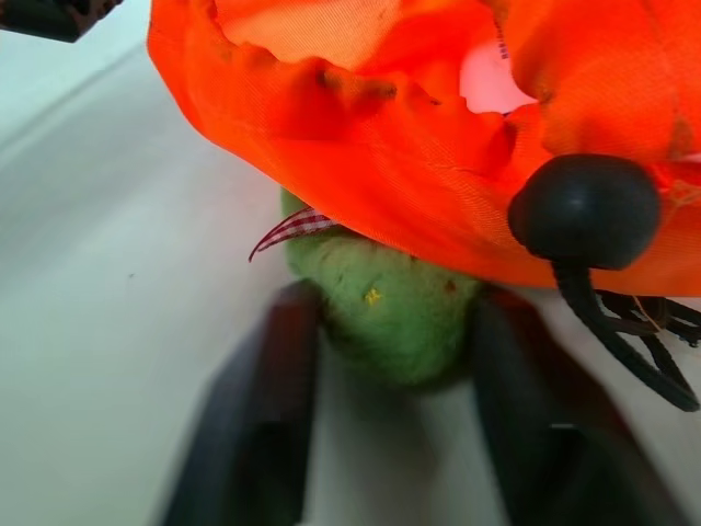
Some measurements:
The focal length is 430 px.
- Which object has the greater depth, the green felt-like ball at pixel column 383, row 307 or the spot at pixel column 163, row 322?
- The spot at pixel column 163, row 322 is farther.
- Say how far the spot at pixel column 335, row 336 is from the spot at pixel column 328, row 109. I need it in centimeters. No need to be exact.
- Looks like 4cm.
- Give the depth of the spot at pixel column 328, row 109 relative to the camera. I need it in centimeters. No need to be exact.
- 8cm from the camera.
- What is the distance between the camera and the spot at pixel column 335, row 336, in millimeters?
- About 88mm.
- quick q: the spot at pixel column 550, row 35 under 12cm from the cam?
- Yes.
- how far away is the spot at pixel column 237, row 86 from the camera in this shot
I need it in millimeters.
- Maybe 83mm.
